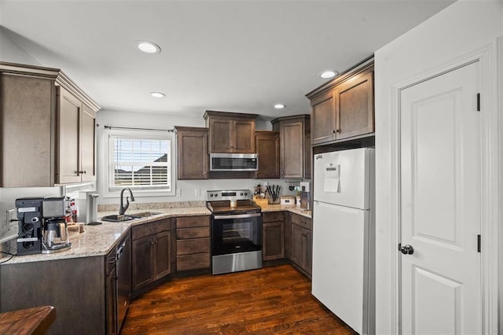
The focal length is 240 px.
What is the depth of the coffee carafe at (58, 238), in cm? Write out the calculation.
Edge pixels: (56, 218), (56, 252)
Real span: about 25.2 cm
Span in pixels = 252 - 218 = 34 px
Depth = focal length * real span / span in pixels = 240 * 25.2 / 34 = 177.9 cm
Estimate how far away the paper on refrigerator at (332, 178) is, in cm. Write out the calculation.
Edge pixels: (332, 164), (331, 192)
Real span: about 28.2 cm
Span in pixels = sqrt((332 - 331)^2 + (192 - 164)^2) = 28 px
Depth = focal length * real span / span in pixels = 240 * 28.2 / 28 = 241.7 cm
